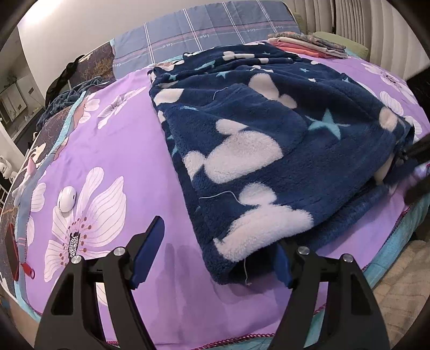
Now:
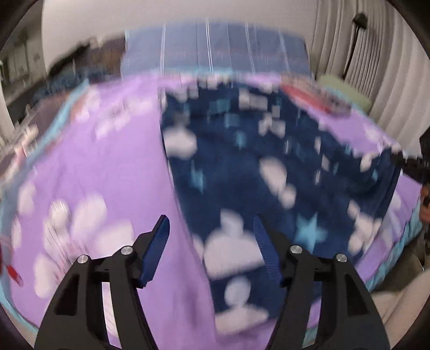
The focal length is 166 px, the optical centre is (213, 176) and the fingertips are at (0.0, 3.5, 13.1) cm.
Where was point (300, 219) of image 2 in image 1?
[310, 119]
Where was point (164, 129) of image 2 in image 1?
[154, 93]
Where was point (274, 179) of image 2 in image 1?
[269, 96]
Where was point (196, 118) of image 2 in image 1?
[184, 78]
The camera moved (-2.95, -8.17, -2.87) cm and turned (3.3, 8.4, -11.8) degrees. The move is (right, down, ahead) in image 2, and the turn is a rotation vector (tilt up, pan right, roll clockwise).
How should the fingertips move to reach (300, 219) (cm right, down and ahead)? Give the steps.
Same point in image 1: (310, 119)
Lens distortion: too large to triangulate
Depth by eye: about 19.8 cm
Right of the camera: about 11.8 cm
Down from the camera: about 5.9 cm
From the fingertips = (right, down, depth) - fingertips = (11.8, 5.9, 19.8) - (0.0, 3.5, 13.1) = (11.8, 2.4, 6.7) cm
If I closed now, would that point be between the fingertips? no
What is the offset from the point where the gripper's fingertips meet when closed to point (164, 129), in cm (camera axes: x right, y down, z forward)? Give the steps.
Same point in image 1: (154, 93)
Lens distortion: too large to triangulate
Depth by eye: about 30.7 cm
Right of the camera: about -9.5 cm
Down from the camera: about -9.2 cm
From the fingertips = (right, down, depth) - fingertips = (-9.5, -9.2, 30.7) - (0.0, 3.5, 13.1) = (-9.5, -12.7, 17.6) cm
If I closed now, would that point be between the fingertips? no
